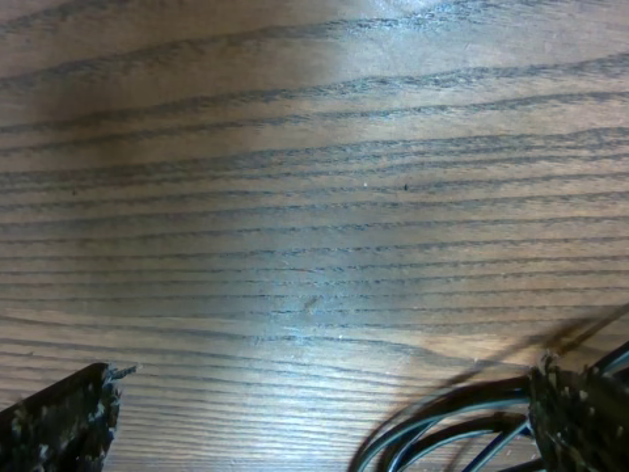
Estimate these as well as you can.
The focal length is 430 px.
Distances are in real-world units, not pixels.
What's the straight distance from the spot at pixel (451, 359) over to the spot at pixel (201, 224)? Somewhere around 10.6 cm.
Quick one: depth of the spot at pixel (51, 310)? It's about 14.7 cm away.
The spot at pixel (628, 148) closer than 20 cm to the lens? Yes
